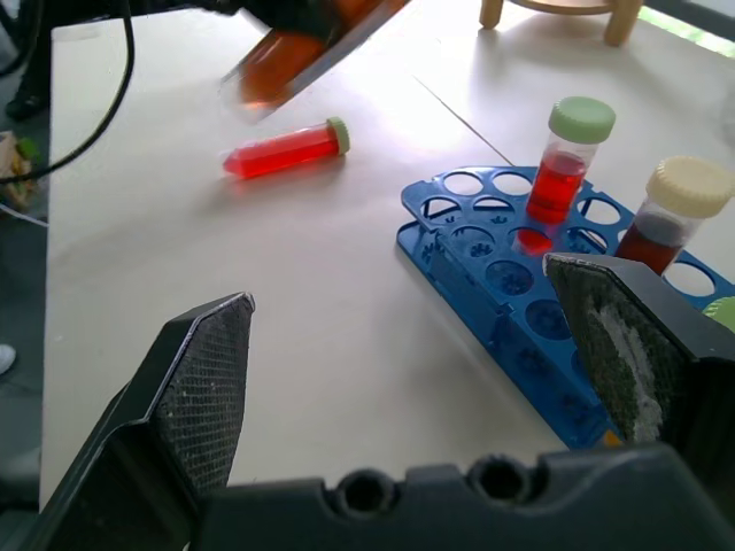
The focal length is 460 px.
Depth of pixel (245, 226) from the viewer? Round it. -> around 35 cm
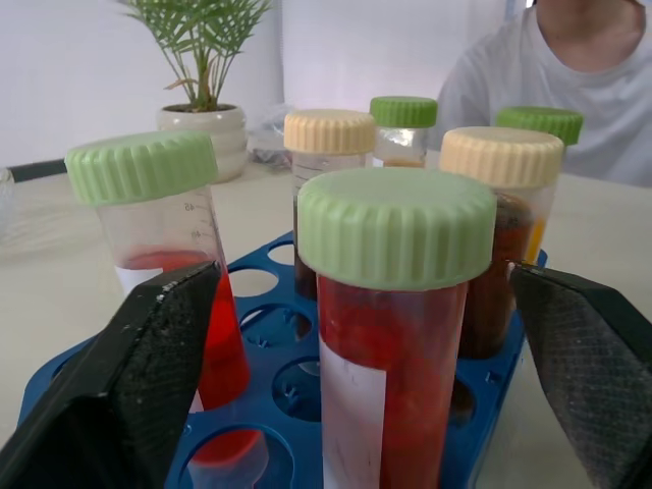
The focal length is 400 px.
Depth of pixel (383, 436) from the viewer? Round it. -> around 9 cm
